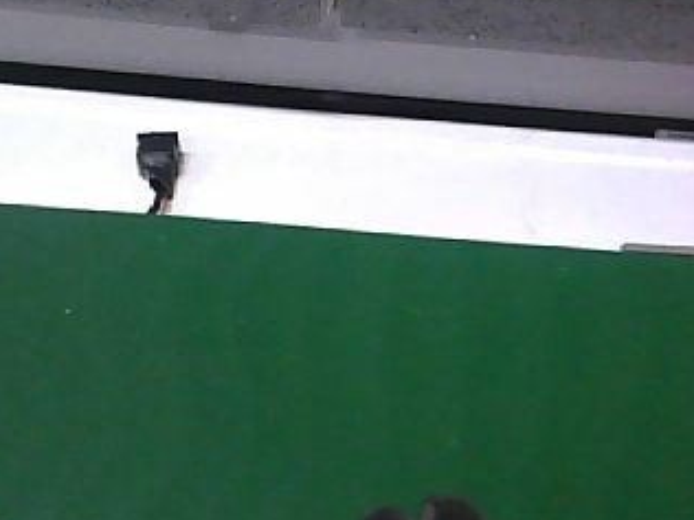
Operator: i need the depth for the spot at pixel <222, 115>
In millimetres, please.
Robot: 605 mm.
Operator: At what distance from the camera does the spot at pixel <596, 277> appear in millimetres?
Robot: 401 mm.
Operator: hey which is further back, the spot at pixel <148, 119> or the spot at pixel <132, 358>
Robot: The spot at pixel <148, 119>.
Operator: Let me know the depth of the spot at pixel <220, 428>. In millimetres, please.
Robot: 357 mm.
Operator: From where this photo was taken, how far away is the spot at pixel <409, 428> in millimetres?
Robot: 354 mm.
